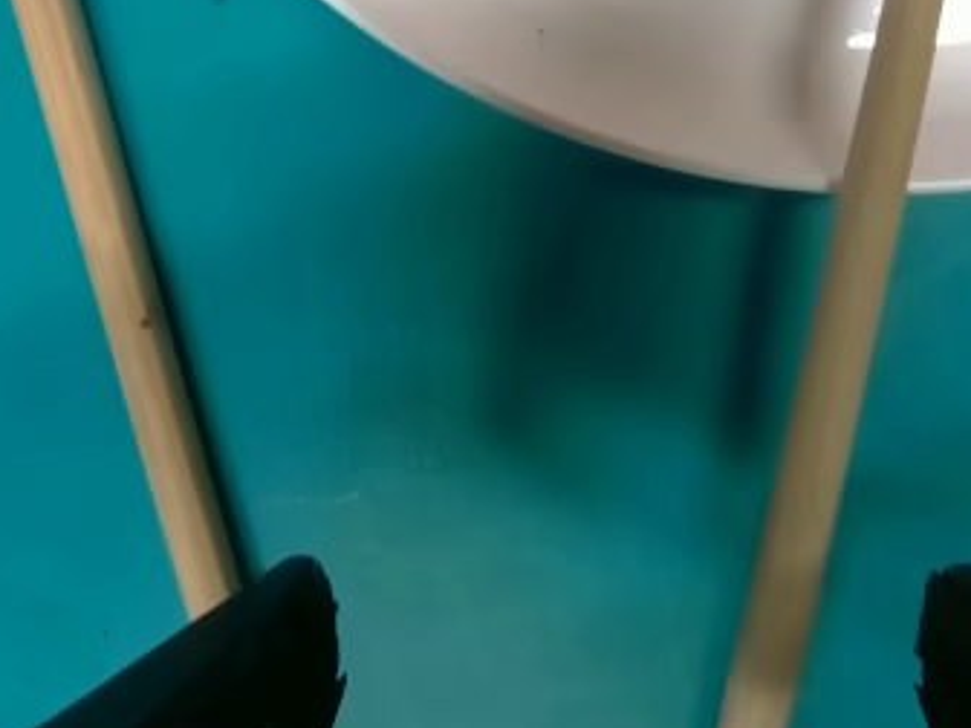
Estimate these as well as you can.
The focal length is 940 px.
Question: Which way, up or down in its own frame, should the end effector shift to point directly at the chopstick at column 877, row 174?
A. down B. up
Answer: B.

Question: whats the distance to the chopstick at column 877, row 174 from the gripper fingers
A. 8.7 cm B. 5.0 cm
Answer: B.

